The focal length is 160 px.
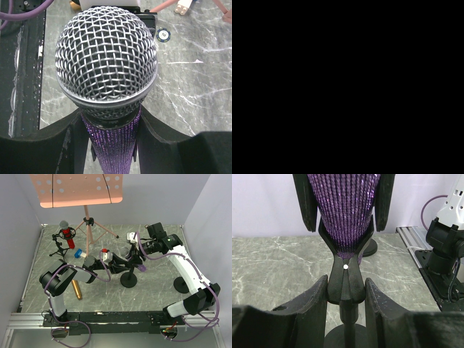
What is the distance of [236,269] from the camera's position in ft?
1.578

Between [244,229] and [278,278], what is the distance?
37.2 centimetres

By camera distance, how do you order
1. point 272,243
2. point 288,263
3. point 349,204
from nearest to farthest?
1. point 349,204
2. point 288,263
3. point 272,243

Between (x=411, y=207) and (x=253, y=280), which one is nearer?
(x=253, y=280)

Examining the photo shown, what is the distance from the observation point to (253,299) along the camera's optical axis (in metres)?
0.384

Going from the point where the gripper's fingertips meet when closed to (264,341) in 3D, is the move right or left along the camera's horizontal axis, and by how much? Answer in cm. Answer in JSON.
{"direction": "left", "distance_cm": 2.4}

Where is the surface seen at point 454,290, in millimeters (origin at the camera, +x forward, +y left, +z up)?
(359, -254, -70)

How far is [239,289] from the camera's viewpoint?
41.3 centimetres

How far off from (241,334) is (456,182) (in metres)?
0.402

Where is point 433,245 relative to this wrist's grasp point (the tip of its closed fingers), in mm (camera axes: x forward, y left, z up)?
(218, -207, 57)

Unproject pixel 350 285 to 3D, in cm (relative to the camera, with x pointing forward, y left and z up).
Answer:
(12.1, -0.2, -1.9)

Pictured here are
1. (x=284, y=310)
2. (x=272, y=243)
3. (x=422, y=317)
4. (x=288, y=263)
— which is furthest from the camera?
(x=272, y=243)

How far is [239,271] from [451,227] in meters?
0.573

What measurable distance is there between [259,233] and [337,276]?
0.674 meters

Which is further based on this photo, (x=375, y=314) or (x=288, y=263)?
(x=288, y=263)

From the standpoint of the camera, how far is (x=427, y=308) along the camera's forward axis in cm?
34.1

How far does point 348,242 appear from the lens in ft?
0.407

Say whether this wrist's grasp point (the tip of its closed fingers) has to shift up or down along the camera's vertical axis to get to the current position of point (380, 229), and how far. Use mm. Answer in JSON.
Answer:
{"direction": "up", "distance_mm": 39}

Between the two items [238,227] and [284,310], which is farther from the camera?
[238,227]

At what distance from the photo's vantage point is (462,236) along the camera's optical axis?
32.6 cm

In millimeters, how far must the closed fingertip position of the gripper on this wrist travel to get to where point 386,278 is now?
296

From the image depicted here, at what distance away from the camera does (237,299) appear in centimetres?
38.8

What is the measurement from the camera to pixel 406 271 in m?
0.444

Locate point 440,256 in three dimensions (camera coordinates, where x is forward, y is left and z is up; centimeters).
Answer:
(38.2, -23.2, 1.2)

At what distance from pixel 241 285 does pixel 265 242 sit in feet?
0.737

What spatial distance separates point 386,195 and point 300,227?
0.622 metres

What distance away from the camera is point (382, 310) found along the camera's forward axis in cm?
7.3
